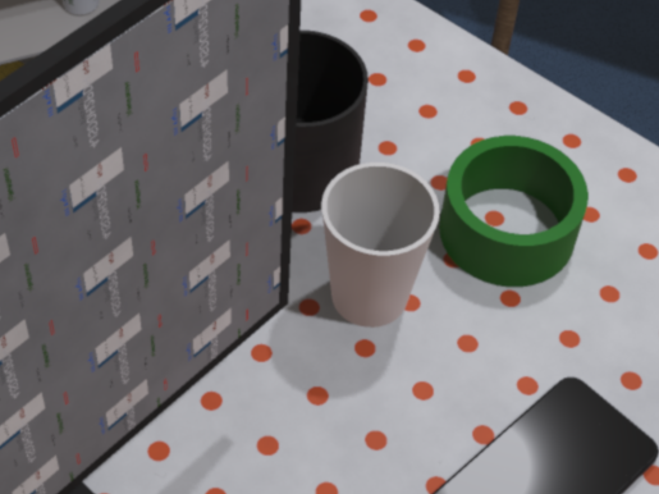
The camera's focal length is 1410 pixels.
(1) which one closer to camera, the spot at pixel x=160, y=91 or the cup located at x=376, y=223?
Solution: the spot at pixel x=160, y=91
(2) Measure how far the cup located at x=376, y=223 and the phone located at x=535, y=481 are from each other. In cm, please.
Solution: around 19.7 cm
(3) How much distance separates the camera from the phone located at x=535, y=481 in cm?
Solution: around 87.1 cm
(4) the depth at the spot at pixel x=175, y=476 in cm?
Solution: around 87.0 cm
